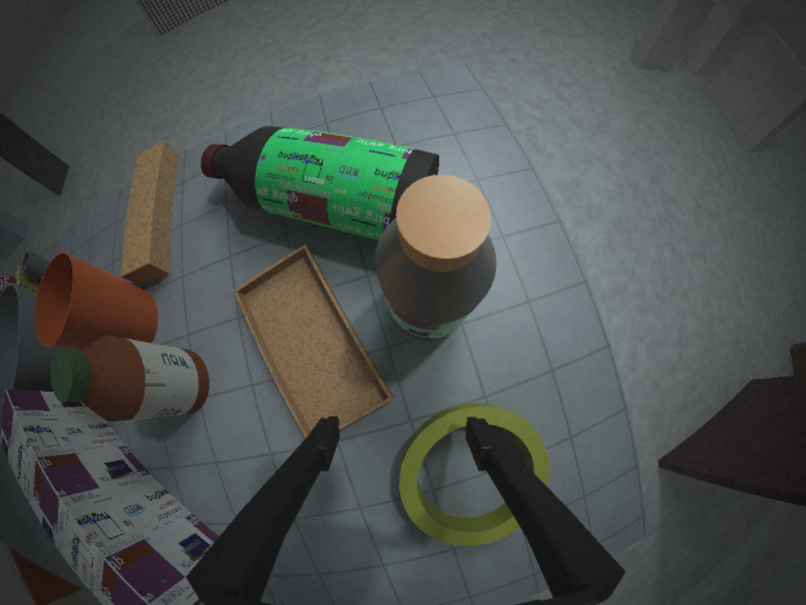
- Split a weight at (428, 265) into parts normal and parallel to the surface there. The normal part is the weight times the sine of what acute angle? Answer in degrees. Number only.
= 2
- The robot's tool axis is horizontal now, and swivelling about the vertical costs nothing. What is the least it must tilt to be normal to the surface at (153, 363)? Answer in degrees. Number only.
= 0
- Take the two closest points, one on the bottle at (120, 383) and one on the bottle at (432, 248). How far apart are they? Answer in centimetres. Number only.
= 15.5
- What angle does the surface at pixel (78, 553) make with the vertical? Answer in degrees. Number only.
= 90
